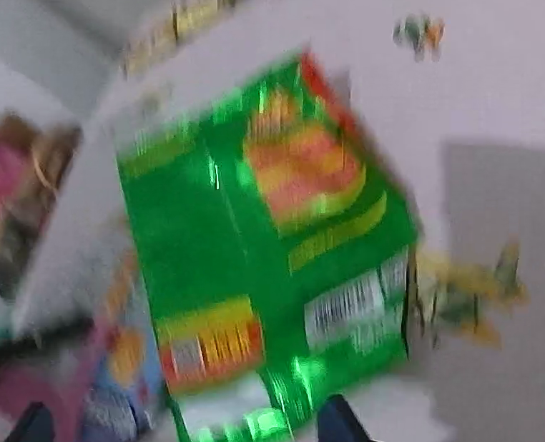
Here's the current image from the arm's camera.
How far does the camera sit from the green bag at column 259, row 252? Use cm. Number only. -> 22.4
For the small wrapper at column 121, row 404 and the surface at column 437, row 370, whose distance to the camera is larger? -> small wrapper at column 121, row 404
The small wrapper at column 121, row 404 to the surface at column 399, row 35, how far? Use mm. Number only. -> 326
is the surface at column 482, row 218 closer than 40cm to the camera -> Yep.
